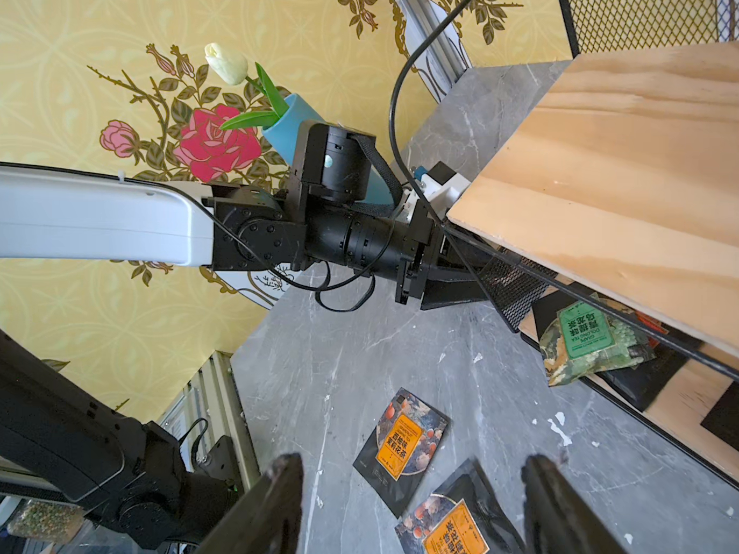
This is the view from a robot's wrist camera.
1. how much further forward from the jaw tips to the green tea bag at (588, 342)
17.4 cm.
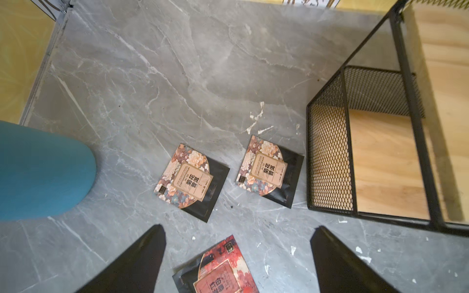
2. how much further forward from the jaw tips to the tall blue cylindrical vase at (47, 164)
8.4 cm.
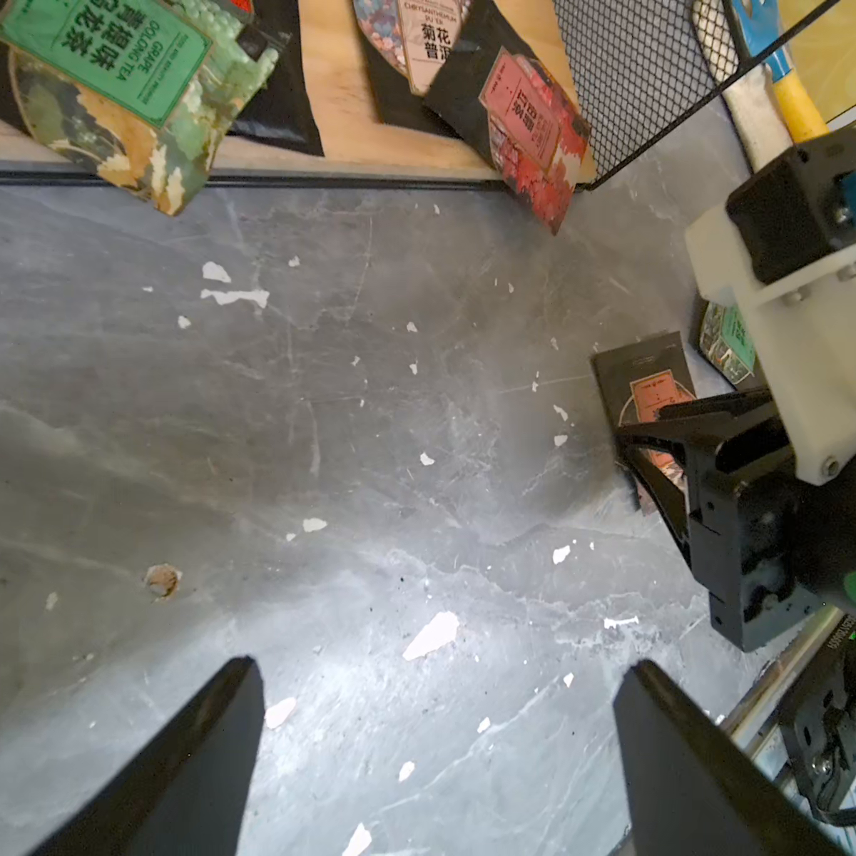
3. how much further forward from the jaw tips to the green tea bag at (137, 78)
11.3 cm.
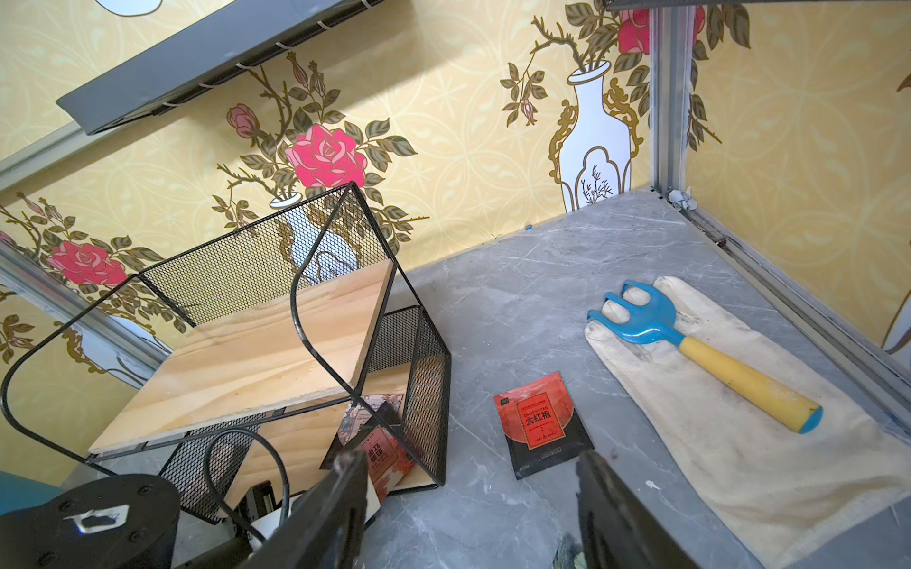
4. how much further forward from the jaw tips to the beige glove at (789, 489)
8.8 cm.
